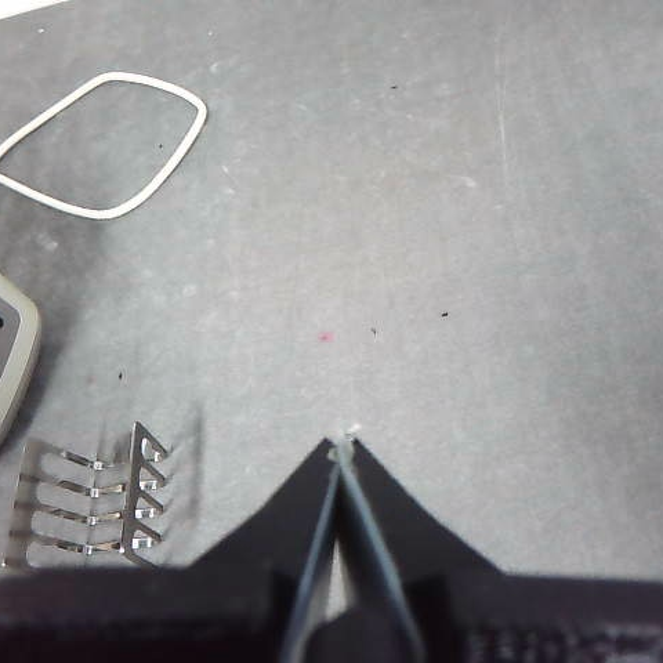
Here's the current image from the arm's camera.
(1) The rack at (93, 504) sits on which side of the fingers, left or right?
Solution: left
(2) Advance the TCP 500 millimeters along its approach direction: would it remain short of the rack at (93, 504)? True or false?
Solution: False.
